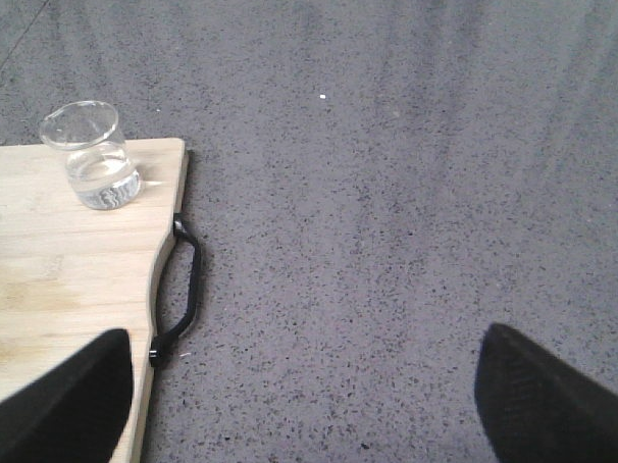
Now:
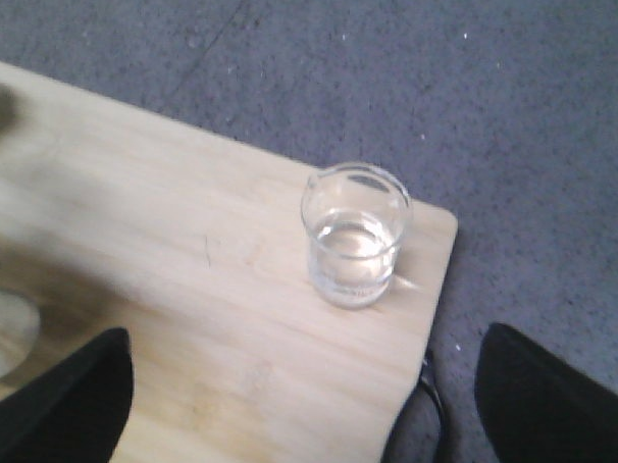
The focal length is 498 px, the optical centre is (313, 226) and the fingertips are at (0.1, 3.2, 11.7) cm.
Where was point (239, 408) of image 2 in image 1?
[43, 285]
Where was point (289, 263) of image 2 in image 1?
[63, 199]
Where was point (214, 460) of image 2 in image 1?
[30, 317]
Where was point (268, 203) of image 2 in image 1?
[39, 172]
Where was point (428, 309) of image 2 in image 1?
[171, 191]
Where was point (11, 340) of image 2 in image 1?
out of view
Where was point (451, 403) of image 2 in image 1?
[203, 240]
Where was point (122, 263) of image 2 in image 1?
out of view
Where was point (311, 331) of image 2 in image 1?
[89, 229]
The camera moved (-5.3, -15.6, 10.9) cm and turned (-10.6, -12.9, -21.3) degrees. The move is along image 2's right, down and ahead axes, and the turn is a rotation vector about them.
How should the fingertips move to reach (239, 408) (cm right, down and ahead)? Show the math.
In image 1: (43, 285)
Lens distortion: small
Without the rotation = (43, 285) rotated by (10.6, 12.9, 21.3) degrees = (184, 119)
Disparity in y = 119 - 408 = -289 px
Pixels from centre = 119 - 226 = -107 px
Depth = (focal length * move down - pixels from centre * move ahead) / disparity = (498 * (-15.6) - (-107) * 10.9) / (-289) = (-7768.8 - (-1166.3)) / (-289) = -6602.5 / (-289) = 22.8 cm
Right of the camera = (x - centre x) * depth / focal length = (239 - 313) * 22.8 / 498 = -3.4 cm
Down from the camera = (y - centre y) * depth / focal length = (408 - 226) * 22.8 / 498 = 8.3 cm
Offset = (right, down, depth) - fingertips = (-3.4, 8.3, 22.8) - (0.1, 3.2, 11.7) = (-3.5, 5.1, 11.1) cm
Between the fingers? no
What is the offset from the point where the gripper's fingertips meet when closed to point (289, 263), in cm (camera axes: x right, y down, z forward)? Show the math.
In image 1: (63, 199)
Lens distortion: small
Without the rotation = (63, 199) rotated by (10.6, 12.9, 21.3) degrees = (224, 45)
Disparity in y = 45 - 263 = -218 px
Pixels from centre = 45 - 226 = -181 px
Depth = (focal length * move down - pixels from centre * move ahead) / disparity = (498 * (-15.6) - (-181) * 10.9) / (-218) = (-7768.8 - (-1972.9)) / (-218) = -5795.9 / (-218) = 26.6 cm
Right of the camera = (x - centre x) * depth / focal length = (289 - 313) * 26.6 / 498 = -1.3 cm
Down from the camera = (y - centre y) * depth / focal length = (263 - 226) * 26.6 / 498 = 2.0 cm
Offset = (right, down, depth) - fingertips = (-1.3, 2.0, 26.6) - (0.1, 3.2, 11.7) = (-1.4, -1.2, 14.9) cm
Between the fingers? no
